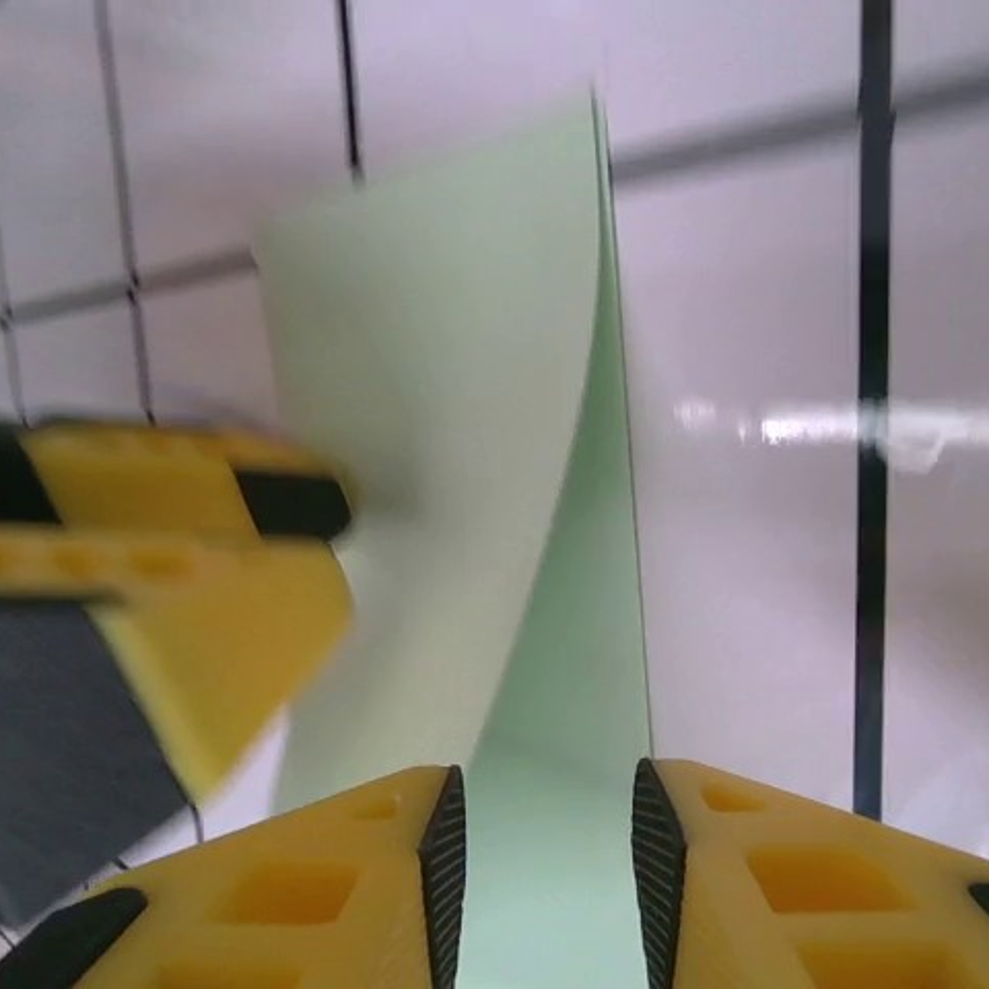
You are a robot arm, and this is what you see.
Compute the up-down displacement of the paper seen at [462, 392] from the gripper's pointing axis in the tool frame. Use m. Round it.
=> 0.02m up.
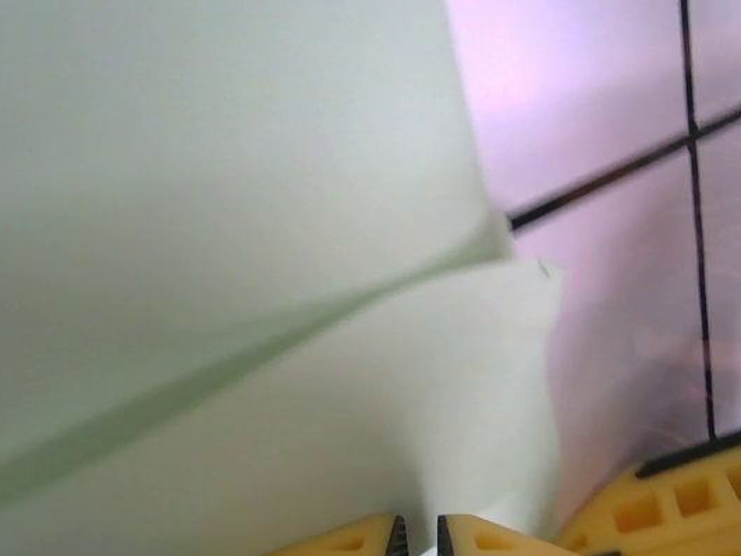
Compute the up-down displacement of the paper seen at [247, 209] from the gripper's pointing axis in the tool frame. Use m. Round it.
=> 0.06m up.
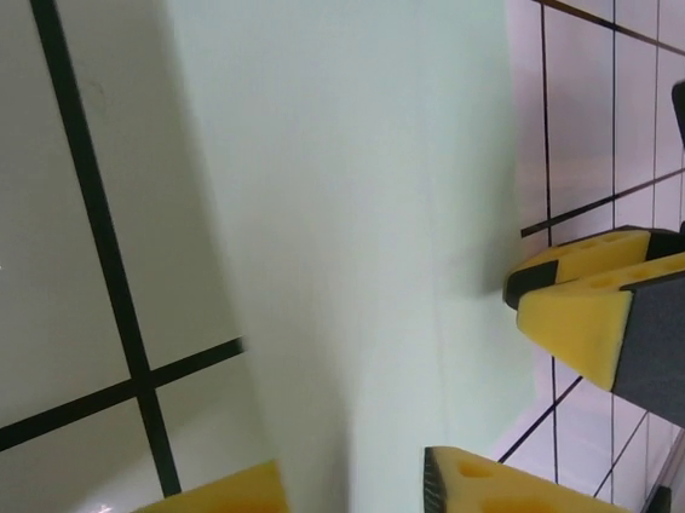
Compute the up-down displacement of the sheet seen at [355, 182] from the gripper's pointing axis in the tool frame. Use m. Round it.
=> 0.04m up.
